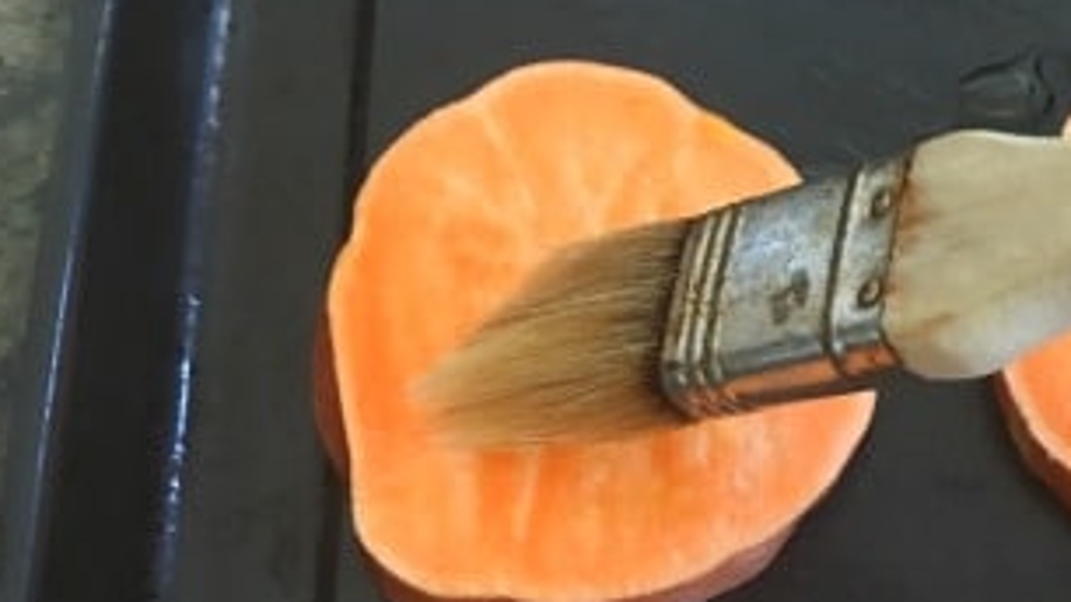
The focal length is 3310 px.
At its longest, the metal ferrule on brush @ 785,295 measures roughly 3.7cm.
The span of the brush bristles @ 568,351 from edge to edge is 2.1cm.
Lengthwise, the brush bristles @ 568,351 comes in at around 3.7cm.
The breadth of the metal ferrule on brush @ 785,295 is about 2.5cm.
